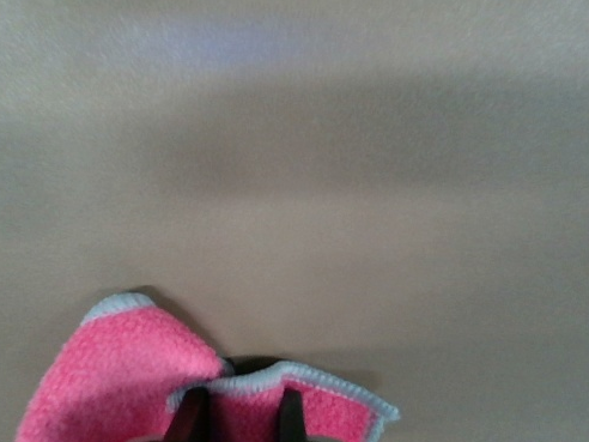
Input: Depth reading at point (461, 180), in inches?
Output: roughly 5.4 inches
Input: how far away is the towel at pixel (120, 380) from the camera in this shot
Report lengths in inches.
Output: roughly 5.2 inches
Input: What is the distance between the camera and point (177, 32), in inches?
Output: roughly 4.8 inches
